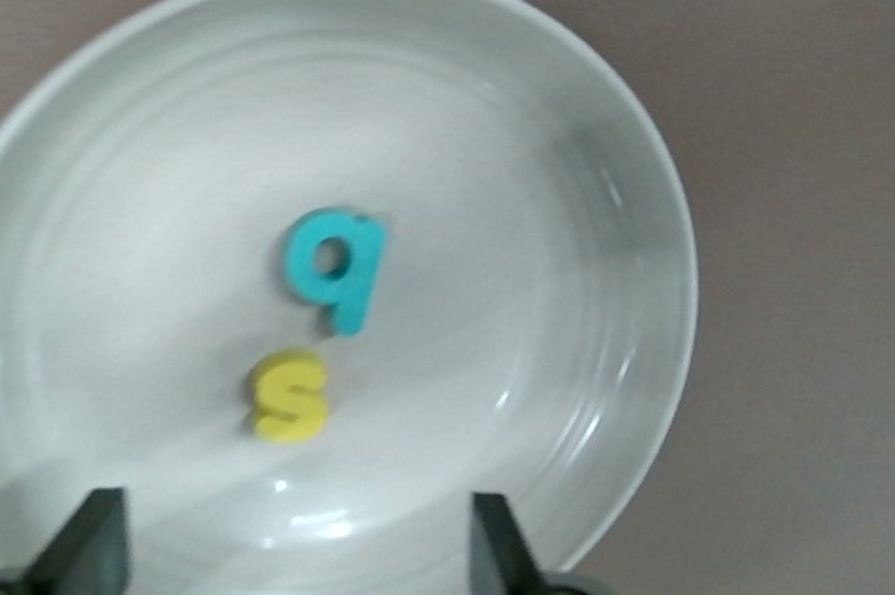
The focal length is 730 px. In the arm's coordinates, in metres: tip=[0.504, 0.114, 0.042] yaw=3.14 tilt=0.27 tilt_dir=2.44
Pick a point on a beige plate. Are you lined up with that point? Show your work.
Beige plate: at (85, 180)
Where the gripper would land: (281, 436)
Gap right in the image ≈ -0.043 m
Gap up in the image ≈ 0.073 m
Image right, in the arm's axes = (cos(yaw), sin(yaw)) = (cos(3.14), sin(3.14)) = (-1.000, 0.002)
Image up, in the arm's axes = (-sin(yaw), cos(yaw)) = (-0.002, -1.000)
Move = gap right × image right + gap up × image up = -0.043 × (-1.000, 0.002) + 0.073 × (-0.002, -1.000) = (0.043, -0.073) m
Target = tip + move = (0.504, 0.114) + (0.043, -0.073) = (0.547, 0.041) m
Distance to move = √(0.043² + (-0.073)²) = 0.085 m
Lined up (within 0.02 m)? 0.085 ≥ 0.02, so no
